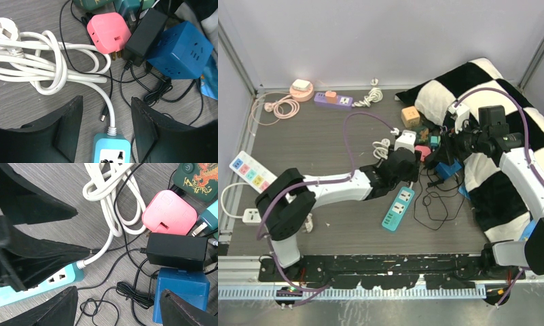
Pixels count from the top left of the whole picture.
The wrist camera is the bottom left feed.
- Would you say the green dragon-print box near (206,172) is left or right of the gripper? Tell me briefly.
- Right.
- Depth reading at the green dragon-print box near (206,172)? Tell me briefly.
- Its depth is about 0.228 meters.
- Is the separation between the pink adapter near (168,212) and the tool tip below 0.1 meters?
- No
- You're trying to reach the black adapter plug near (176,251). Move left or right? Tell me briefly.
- That's right.
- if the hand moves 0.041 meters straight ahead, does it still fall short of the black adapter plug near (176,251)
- Yes
